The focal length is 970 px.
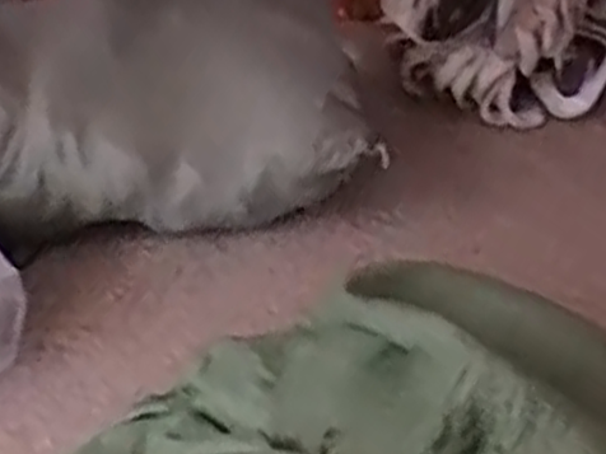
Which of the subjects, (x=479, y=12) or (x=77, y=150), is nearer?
(x=77, y=150)

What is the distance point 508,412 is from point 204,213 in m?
0.770

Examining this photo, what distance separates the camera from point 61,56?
152.5 centimetres

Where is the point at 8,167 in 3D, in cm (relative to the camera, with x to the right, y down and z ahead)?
(-41.1, -8.3, 135.1)

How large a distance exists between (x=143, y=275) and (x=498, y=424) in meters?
0.744

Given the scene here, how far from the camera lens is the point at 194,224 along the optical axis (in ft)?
4.700

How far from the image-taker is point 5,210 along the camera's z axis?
53.98 inches

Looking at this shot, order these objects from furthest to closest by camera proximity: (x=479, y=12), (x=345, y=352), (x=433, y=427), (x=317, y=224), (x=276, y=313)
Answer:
(x=479, y=12) > (x=317, y=224) > (x=276, y=313) > (x=345, y=352) > (x=433, y=427)

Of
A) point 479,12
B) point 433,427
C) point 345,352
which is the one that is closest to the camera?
point 433,427

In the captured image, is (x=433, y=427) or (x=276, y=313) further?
(x=276, y=313)

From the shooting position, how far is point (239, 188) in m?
1.398

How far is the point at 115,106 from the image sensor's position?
4.823 ft

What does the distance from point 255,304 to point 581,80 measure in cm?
73.6

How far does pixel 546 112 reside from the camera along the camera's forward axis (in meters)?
1.663

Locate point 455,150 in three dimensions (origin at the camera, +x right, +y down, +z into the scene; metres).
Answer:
(0.279, -0.139, 1.797)

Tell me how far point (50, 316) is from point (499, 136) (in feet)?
2.783

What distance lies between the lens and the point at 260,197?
4.576ft

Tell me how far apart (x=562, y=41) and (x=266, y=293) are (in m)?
0.678

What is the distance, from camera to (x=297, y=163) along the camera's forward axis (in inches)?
53.03

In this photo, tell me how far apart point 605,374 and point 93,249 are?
0.760 meters

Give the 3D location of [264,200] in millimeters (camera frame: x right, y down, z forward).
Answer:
(-56, -38, 1395)

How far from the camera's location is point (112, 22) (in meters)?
1.503

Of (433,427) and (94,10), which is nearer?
(433,427)
